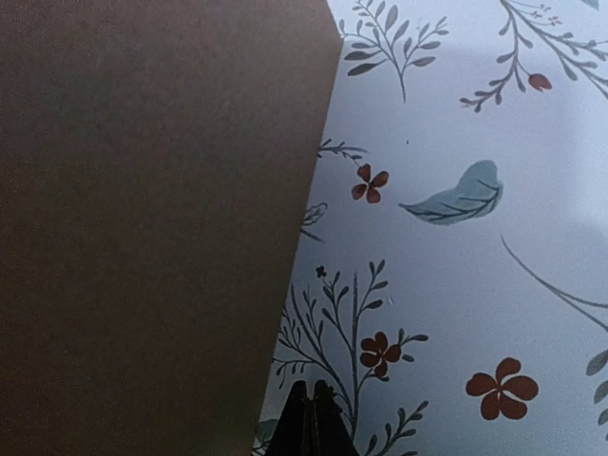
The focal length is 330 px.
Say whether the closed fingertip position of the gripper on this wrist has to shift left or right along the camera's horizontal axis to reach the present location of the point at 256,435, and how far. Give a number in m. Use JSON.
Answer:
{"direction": "left", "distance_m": 0.021}

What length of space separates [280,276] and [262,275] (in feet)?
0.041

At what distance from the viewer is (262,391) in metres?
0.111

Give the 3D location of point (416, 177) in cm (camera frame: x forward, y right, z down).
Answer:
(8.5, 3.1, -1.3)

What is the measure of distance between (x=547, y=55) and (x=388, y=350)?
0.301 feet

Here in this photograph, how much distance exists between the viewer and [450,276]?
0.075 metres

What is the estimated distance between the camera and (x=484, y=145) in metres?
0.072

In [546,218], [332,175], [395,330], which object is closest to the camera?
[546,218]

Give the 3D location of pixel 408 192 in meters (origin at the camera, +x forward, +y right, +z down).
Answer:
(0.086, 0.028, -0.009)

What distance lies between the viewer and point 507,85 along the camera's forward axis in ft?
0.224

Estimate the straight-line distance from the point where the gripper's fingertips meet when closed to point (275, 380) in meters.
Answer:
0.021

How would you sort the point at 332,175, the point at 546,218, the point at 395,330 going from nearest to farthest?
1. the point at 546,218
2. the point at 395,330
3. the point at 332,175

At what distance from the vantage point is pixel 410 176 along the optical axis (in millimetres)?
86

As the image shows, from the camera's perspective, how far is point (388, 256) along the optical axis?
0.088 meters

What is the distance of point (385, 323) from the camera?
8.5cm

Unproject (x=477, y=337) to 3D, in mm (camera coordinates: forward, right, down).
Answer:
(68, 42, 27)

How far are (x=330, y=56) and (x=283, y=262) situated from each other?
0.238 ft

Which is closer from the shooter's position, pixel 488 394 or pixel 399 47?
pixel 488 394

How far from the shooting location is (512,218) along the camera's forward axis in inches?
2.60

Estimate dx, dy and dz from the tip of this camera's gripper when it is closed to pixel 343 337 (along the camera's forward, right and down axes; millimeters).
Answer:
(1, 10, -19)

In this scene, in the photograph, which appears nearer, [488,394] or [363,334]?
[488,394]

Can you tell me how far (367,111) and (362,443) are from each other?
0.104 m

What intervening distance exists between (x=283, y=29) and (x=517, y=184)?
2.76 inches

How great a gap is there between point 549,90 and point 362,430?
10.8 cm

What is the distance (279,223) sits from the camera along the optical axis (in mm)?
97
